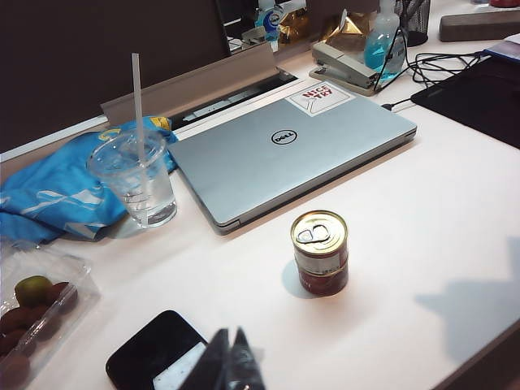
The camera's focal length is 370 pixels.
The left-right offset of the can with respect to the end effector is 5.7 cm right.
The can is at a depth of 35.4 cm.
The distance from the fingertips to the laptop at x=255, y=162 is 44.9 cm.
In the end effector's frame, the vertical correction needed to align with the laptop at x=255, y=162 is 13.7 cm down.
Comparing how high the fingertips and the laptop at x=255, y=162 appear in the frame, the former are lower.
